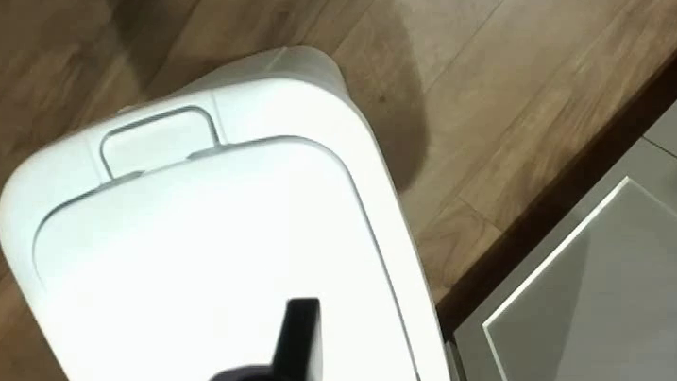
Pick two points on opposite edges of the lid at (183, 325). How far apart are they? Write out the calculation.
Actual span: about 28.6 cm
Edge pixels: (58, 358), (386, 274)
Span in the image = sqrt((386 - 58)^2 + (358 - 274)^2) = 339 px
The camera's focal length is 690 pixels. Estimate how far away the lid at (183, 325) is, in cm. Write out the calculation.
Distance = focal length * actual span / span in the image = 690 * 28.6 / 339 = 58.2 cm
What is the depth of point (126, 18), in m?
1.022
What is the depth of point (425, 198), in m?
1.165
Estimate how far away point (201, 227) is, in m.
0.538
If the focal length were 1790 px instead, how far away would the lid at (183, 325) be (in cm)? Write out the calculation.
Distance = focal length * actual span / span in the image = 1790 * 28.6 / 339 = 151.0 cm
